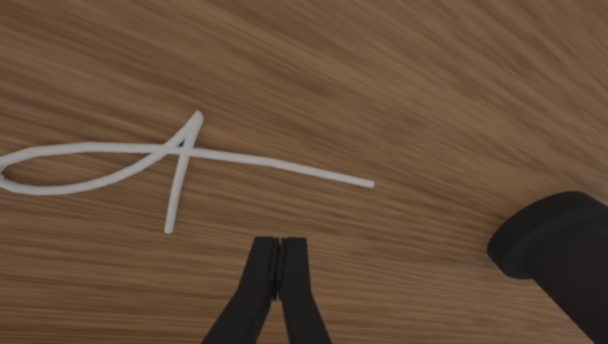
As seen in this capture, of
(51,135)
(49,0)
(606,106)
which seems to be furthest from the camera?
(606,106)

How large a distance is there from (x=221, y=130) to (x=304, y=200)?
0.066 metres

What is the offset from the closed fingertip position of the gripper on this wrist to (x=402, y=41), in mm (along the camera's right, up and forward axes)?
(54, 91, 7)

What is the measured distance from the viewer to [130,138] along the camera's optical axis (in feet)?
0.392

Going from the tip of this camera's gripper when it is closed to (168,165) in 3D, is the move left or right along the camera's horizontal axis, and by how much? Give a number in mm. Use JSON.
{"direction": "left", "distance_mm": 61}

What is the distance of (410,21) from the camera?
109mm

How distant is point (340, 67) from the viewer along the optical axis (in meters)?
0.115

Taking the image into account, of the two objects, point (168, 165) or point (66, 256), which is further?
point (66, 256)

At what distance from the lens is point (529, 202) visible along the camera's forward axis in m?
0.195

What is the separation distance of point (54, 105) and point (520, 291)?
0.433m

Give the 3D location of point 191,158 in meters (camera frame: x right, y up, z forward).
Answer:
(-0.059, 0.007, 0.130)

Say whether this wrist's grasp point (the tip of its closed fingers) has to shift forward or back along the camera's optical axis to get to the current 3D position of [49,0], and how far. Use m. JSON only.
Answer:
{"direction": "back", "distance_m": 0.018}

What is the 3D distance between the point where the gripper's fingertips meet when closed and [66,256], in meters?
0.149

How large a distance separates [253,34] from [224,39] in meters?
0.012

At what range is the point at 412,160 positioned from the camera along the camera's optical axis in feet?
0.503

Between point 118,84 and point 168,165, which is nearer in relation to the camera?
point 118,84

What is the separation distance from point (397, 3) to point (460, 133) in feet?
0.274

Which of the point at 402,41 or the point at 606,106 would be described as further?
the point at 606,106

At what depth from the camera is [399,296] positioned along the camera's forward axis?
25.1cm

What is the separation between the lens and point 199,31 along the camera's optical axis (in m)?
0.099

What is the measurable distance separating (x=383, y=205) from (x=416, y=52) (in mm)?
96

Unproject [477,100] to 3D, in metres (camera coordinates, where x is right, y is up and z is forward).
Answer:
(0.094, 0.039, 0.136)

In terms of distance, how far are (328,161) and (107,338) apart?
0.248 m

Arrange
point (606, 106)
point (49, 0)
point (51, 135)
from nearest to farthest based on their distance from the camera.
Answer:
point (49, 0)
point (51, 135)
point (606, 106)

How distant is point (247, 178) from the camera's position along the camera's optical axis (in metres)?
0.143

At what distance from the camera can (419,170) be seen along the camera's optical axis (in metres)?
0.159

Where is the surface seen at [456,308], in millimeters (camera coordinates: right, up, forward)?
(176, -158, 288)
